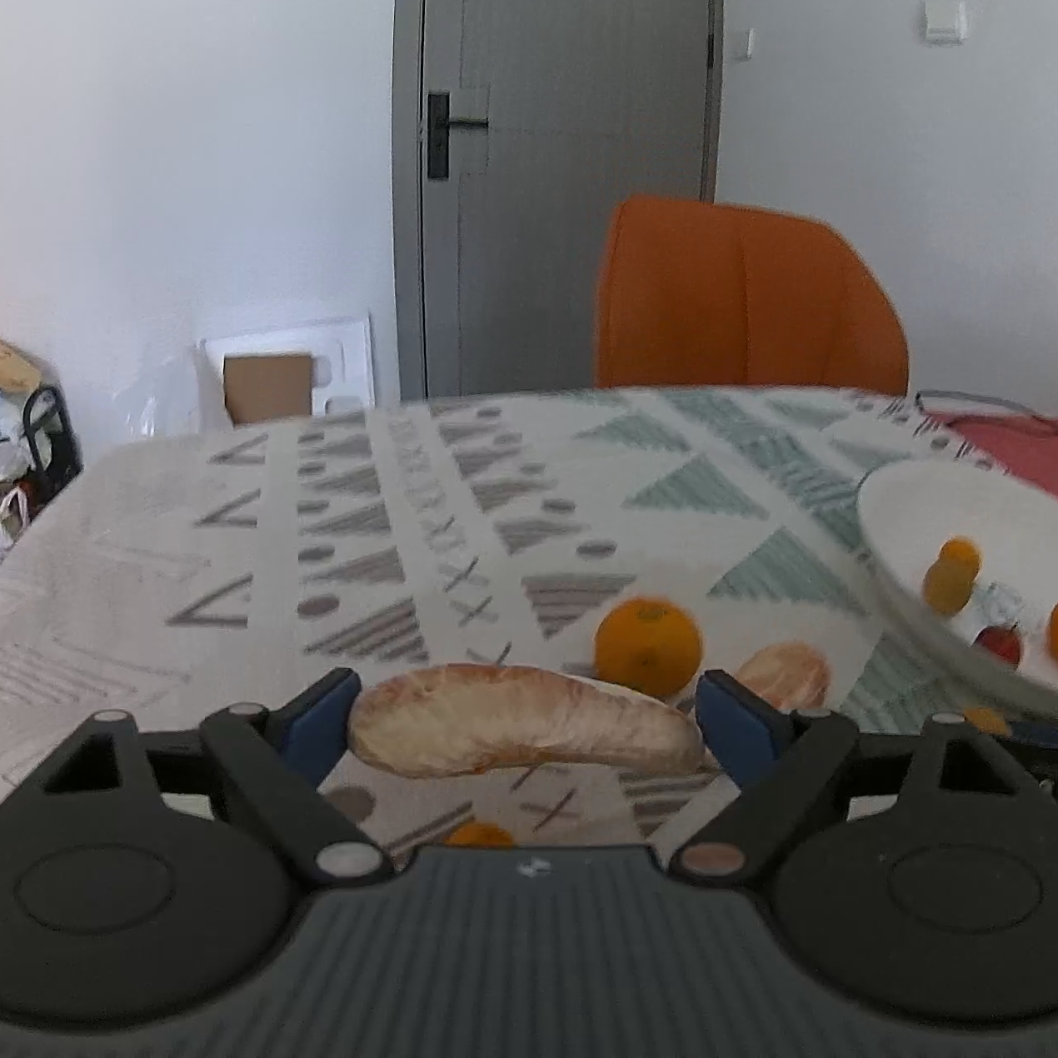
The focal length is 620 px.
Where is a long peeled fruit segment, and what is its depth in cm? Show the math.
Pixel: (526, 729)
Edge pixels: (526, 666), (528, 766)
Size in the image = sqrt((528 - 526)^2 + (766 - 666)^2) = 100 px
Physical size ≈ 2.1 cm
Depth = focal length * physical size / size in the image = 620 * 2.1 / 100 = 13.0 cm
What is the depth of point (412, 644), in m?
0.234
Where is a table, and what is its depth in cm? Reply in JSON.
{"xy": [121, 558], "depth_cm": 27.8}
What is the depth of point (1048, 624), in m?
0.222
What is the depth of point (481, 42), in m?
1.174
